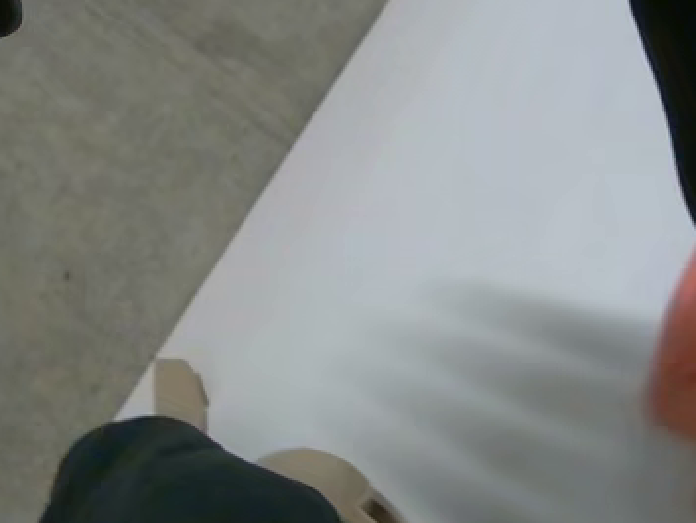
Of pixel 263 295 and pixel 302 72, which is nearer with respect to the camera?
pixel 263 295

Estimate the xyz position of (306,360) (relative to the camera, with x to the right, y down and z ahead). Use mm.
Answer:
(-23, 54, 430)

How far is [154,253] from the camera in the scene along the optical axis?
649 mm

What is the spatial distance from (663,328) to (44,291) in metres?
0.50

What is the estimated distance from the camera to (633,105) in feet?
1.08

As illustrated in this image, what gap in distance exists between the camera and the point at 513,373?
0.30 meters

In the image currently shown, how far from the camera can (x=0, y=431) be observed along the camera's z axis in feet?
2.00

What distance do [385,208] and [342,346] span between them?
9.6cm

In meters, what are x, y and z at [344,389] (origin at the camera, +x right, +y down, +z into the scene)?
(-0.003, 0.062, 0.382)

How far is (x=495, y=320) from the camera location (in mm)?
322

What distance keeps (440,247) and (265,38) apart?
36.2cm

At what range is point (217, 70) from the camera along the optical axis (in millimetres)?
655

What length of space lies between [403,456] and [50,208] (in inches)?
16.08

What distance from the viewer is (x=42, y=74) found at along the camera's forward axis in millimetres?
593

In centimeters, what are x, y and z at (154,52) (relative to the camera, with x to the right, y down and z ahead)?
(-16.2, -17.5, 62.9)

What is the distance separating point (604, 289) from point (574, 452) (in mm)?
62

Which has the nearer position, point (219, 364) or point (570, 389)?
point (570, 389)

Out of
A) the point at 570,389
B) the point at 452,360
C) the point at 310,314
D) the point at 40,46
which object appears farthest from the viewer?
the point at 40,46

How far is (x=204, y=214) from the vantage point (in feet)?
2.18

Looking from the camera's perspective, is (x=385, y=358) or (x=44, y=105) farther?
(x=44, y=105)

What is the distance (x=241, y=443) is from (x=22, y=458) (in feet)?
0.93

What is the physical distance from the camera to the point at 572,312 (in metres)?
0.29

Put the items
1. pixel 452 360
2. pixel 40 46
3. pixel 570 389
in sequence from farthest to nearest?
pixel 40 46 > pixel 452 360 > pixel 570 389
